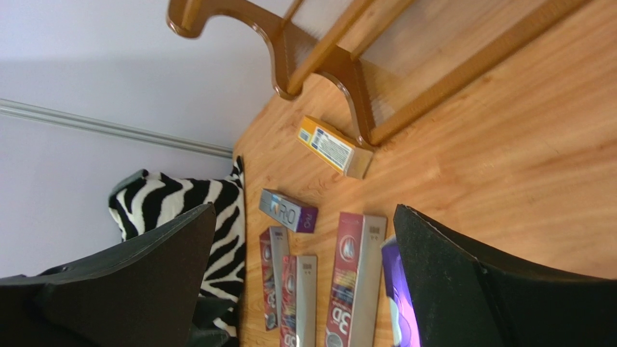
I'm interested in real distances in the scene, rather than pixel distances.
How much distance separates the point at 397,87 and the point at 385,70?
0.144 ft

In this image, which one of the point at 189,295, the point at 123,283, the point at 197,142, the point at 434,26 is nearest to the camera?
the point at 123,283

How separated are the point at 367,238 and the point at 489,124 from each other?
0.640 ft

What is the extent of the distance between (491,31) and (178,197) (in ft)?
2.55

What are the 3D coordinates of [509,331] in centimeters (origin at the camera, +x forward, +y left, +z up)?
(6.5, -4.3, -3.4)

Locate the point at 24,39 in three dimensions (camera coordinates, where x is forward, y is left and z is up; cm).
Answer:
(65.2, 59.2, 28.2)

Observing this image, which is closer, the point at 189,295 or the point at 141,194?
the point at 189,295

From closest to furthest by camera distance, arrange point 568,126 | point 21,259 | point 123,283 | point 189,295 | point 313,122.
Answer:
1. point 123,283
2. point 189,295
3. point 568,126
4. point 313,122
5. point 21,259

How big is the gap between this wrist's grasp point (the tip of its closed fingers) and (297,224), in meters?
0.42

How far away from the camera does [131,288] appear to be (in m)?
0.08

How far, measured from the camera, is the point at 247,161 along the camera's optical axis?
3.130ft

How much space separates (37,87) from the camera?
0.78 m

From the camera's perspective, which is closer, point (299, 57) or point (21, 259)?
point (299, 57)

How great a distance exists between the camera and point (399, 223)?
0.14 meters

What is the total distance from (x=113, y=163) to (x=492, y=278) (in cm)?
105.5

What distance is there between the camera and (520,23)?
1.015ft

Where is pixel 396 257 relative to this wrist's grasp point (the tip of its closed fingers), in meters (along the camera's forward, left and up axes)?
(0.192, -0.102, -0.076)

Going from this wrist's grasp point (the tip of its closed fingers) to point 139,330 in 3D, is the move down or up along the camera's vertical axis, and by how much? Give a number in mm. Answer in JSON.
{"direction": "down", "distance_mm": 25}

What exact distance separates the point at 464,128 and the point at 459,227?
111 millimetres

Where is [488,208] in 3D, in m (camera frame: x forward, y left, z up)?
(0.312, -0.186, -0.037)

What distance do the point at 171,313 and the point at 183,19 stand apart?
1.091 ft

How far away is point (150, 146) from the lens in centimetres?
100.0

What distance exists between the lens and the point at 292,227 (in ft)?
1.86

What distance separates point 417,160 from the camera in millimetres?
400

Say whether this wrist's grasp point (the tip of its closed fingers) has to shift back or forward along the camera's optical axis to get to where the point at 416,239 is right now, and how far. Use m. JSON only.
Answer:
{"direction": "back", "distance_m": 0.033}

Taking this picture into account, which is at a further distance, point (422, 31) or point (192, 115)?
point (192, 115)

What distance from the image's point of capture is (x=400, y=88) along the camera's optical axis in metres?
0.45
